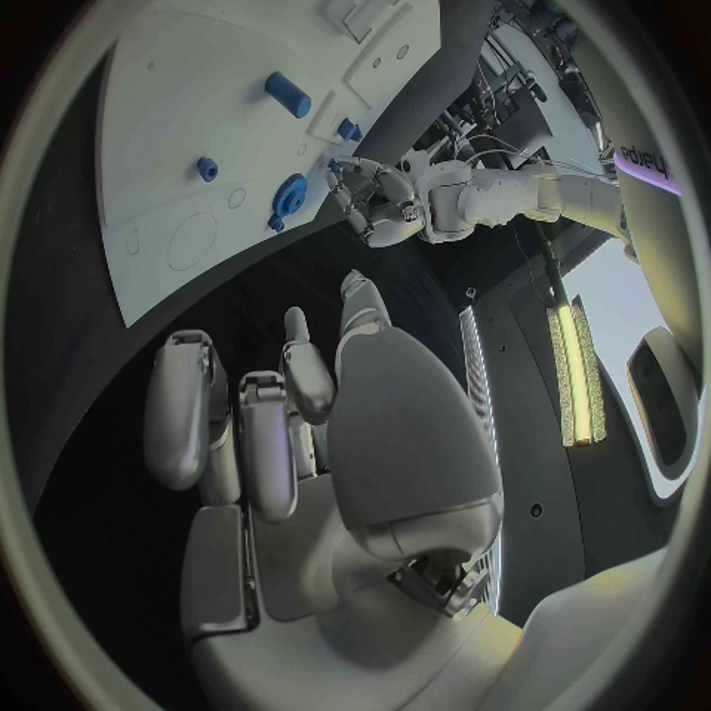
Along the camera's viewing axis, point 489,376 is 2.10 metres out.
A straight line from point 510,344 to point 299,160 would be 2.79 metres long.
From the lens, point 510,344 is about 2.05 metres away.
